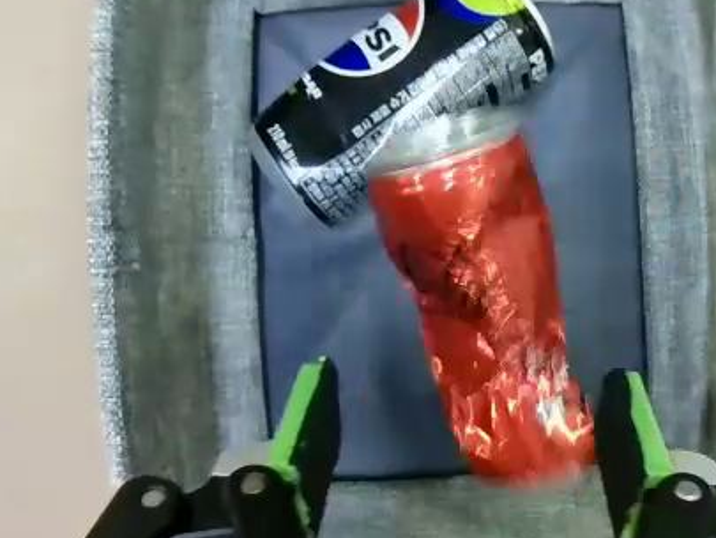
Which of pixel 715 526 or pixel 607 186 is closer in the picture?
pixel 715 526

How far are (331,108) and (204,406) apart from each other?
11.6cm

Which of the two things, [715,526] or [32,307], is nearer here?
[715,526]

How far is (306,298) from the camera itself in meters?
0.257

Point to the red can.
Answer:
(479,305)

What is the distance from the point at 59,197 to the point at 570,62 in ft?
0.770

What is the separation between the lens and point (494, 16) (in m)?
0.223

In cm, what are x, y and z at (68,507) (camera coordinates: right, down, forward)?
(-13.3, 10.8, 25.8)

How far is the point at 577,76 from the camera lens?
0.251 metres

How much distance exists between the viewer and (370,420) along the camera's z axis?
25.5 centimetres

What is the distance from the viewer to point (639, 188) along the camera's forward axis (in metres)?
0.247

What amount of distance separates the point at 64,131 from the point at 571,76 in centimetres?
22.9

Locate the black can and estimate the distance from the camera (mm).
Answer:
(398, 92), 224 mm

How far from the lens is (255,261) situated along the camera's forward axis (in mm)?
258

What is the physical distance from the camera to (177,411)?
0.198m

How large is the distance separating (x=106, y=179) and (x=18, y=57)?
0.567 ft

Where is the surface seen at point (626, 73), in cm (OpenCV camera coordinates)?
(11.4, -8.4, 25.0)

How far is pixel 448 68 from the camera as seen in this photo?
0.223 meters
